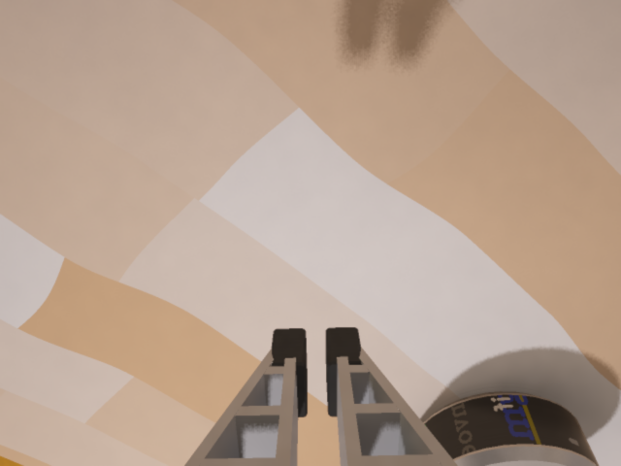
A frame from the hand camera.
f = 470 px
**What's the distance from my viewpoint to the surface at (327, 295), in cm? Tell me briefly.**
In this image, the depth of the surface at (327, 295) is roughly 20.1 cm.

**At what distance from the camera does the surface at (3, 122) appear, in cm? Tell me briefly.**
Along the camera's viewing axis, the surface at (3, 122) is 16.3 cm out.

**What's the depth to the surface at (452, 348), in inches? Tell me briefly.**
Relative to the camera, the surface at (452, 348) sits at a depth of 8.5 in.

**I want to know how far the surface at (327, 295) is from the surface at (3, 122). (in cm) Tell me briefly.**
The distance separating the surface at (327, 295) and the surface at (3, 122) is roughly 13.5 cm.

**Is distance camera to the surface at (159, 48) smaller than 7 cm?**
no

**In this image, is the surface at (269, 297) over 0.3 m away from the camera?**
no

